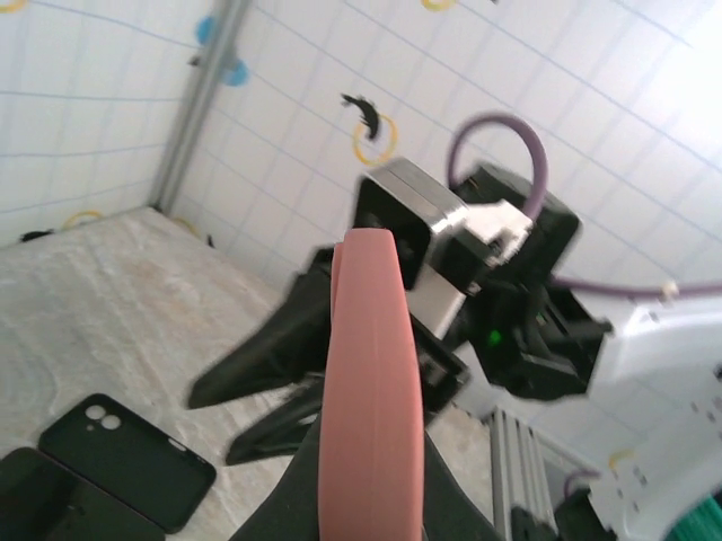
As far as I can tell, the phone at (x=102, y=440) is 40.7 cm from the camera.
Judging from the image, the phone at (x=102, y=440) is about 15.0 cm long.
The true width of the phone at (x=102, y=440) is 7.2 cm.
